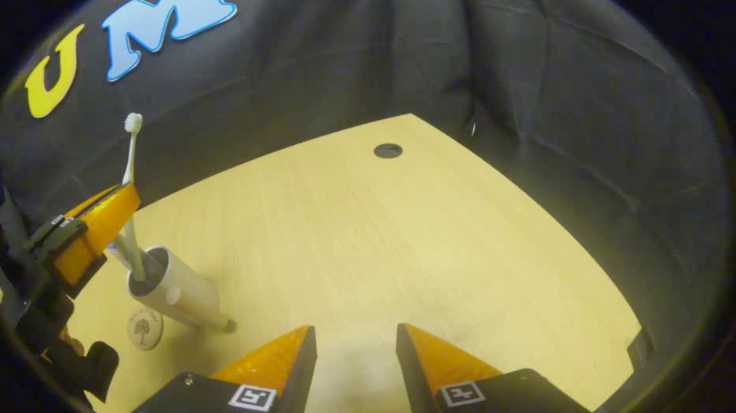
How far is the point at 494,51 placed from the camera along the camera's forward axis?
1.460 feet

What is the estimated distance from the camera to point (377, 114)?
2.063 ft

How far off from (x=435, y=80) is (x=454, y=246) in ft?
1.742

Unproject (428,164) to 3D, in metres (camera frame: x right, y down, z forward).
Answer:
(0.113, -0.091, 0.459)

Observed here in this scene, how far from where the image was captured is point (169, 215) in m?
0.425

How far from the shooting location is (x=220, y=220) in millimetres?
400

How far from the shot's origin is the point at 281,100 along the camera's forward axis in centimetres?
50.1

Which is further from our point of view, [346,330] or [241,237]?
[241,237]

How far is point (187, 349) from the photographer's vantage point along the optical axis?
21.7 cm

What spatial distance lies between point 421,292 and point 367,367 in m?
0.115

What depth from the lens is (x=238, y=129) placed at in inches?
19.66

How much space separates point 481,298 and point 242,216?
0.396 metres

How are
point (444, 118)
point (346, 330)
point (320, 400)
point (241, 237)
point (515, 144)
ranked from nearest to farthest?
point (320, 400) → point (346, 330) → point (241, 237) → point (515, 144) → point (444, 118)

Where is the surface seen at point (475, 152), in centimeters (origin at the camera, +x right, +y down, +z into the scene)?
(31.3, -18.1, 67.6)

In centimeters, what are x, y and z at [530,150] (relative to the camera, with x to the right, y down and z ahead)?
(36.8, -14.7, 47.5)

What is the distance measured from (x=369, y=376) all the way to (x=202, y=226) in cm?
39.6

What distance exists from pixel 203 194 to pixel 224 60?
0.339 metres

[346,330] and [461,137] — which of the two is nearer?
[346,330]

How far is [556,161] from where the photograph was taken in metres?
0.420

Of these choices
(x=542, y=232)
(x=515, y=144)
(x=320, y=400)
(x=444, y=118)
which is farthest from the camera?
(x=444, y=118)

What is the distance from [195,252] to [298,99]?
427 mm

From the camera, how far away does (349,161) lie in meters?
0.493

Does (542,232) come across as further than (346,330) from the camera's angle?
Yes
